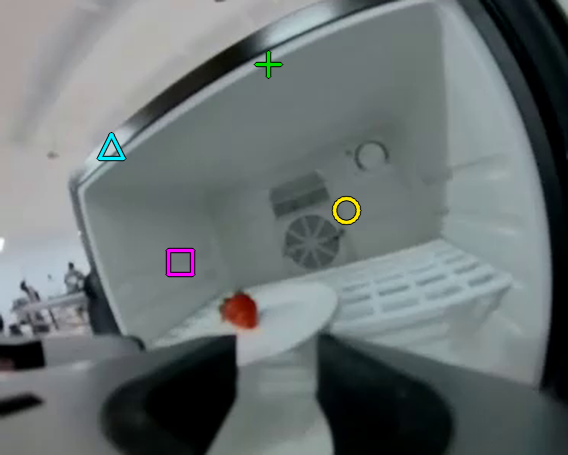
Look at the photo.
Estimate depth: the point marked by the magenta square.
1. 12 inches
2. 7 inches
1
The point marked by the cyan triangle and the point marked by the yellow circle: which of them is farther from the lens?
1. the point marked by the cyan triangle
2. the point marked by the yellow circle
2
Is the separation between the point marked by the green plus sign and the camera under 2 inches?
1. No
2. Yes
1
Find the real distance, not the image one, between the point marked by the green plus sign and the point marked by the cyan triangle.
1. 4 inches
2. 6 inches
2
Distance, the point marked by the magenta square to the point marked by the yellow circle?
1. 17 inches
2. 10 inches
2
